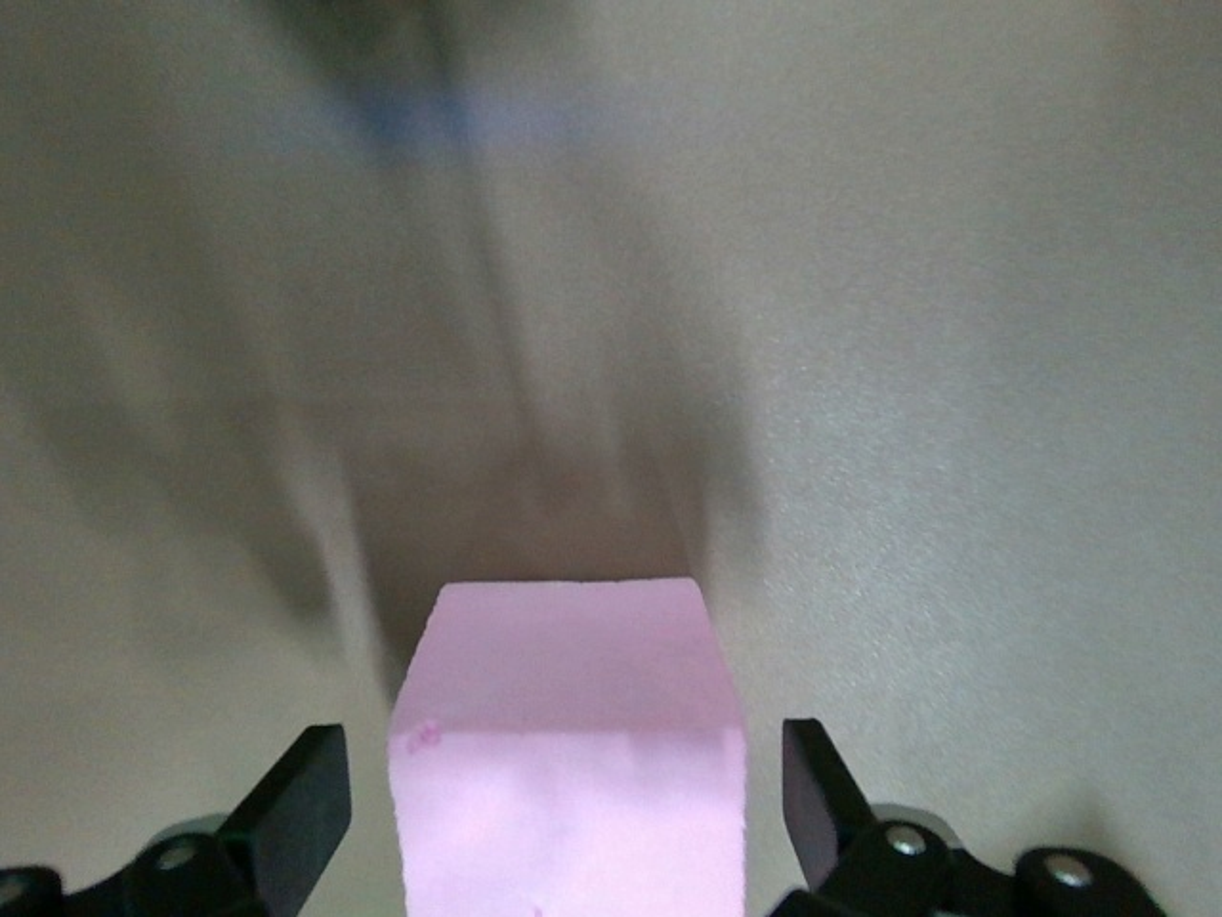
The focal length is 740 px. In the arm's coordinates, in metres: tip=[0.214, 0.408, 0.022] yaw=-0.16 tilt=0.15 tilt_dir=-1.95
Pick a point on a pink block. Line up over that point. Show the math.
Pink block: at (568, 763)
Where the gripper would land: (566, 730)
Offset right in the image ≈ 0.003 m
Offset up in the image ≈ 0.018 m (measured parallel to the ground, though from here the point appears below the landing spot)
Image right, in the arm's axes = (cos(yaw), sin(yaw)) = (cos(-0.16), sin(-0.16)) = (0.987, -0.159)
Image up, in the arm's axes = (-sin(yaw), cos(yaw)) = (0.159, 0.987)
Move = offset right · image right + offset up · image up = 0.003 · (0.987, -0.159) + 0.018 · (0.159, 0.987) = (0.006, 0.017) m
New position = tip + move = (0.214, 0.408) + (0.006, 0.017) = (0.220, 0.425) m
Distance to move = √(0.006² + 0.017²) = 0.018 m
Lined up to begin with (within 0.02 m)? 0.018 < 0.02, so yes
